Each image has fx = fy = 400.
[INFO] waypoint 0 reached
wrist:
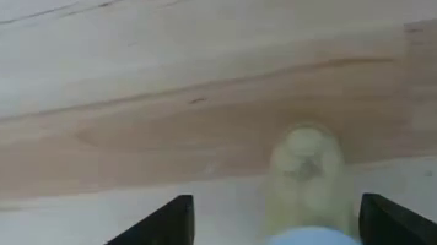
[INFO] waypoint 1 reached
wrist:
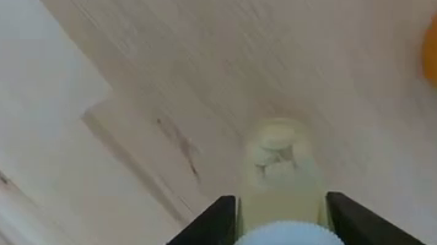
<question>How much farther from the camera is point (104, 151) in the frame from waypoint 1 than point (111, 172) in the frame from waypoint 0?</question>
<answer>0.046 m</answer>
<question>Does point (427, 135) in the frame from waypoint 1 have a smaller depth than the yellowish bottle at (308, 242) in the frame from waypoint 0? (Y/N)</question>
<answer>N</answer>
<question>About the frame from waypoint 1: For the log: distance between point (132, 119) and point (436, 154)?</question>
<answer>0.130 m</answer>
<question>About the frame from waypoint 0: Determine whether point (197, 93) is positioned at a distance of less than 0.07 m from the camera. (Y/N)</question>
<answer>N</answer>
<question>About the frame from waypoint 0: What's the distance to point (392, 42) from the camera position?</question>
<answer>0.107 m</answer>
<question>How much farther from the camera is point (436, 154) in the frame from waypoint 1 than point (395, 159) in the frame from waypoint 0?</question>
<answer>0.023 m</answer>
